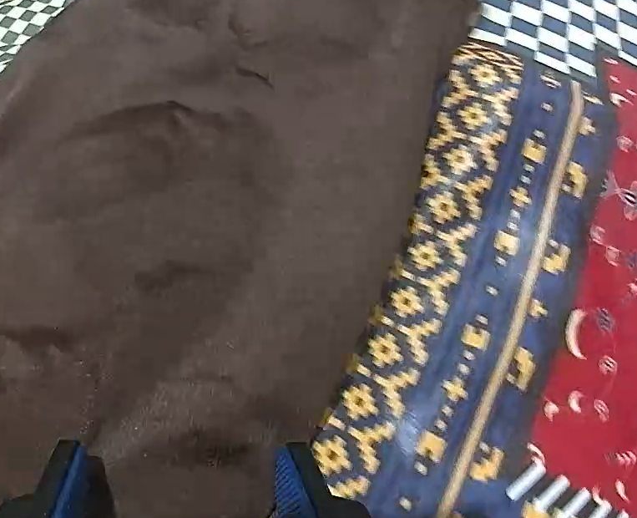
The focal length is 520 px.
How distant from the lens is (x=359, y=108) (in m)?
0.169

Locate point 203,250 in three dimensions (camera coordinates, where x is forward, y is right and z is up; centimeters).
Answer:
(14.5, -3.3, 0.3)

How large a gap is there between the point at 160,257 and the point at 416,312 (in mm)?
79

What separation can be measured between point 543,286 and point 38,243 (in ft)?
0.532

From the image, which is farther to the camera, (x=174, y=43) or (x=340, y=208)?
(x=174, y=43)

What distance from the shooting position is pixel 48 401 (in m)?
0.118

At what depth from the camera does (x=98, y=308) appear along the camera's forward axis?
133mm

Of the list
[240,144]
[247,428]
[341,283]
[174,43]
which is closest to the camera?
[247,428]

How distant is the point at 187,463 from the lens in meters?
0.111

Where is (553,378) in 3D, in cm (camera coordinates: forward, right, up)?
(14.8, 7.6, -3.3)

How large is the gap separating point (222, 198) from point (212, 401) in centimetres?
6.4

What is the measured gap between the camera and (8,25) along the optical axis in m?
0.387

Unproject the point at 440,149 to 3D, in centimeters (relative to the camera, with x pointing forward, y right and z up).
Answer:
(17.5, 4.4, 3.8)

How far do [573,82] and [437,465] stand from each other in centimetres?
15.3

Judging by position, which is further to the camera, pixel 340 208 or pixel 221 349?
pixel 340 208

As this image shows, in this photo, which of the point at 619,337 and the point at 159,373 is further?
the point at 619,337

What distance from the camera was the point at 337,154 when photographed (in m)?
0.159

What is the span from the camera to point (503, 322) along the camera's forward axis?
0.507 feet

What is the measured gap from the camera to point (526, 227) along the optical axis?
0.167m

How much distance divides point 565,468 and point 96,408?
13.7 centimetres

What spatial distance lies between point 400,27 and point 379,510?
0.162m

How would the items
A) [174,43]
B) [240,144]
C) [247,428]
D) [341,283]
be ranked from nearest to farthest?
1. [247,428]
2. [341,283]
3. [240,144]
4. [174,43]

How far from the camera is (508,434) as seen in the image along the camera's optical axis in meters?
0.139
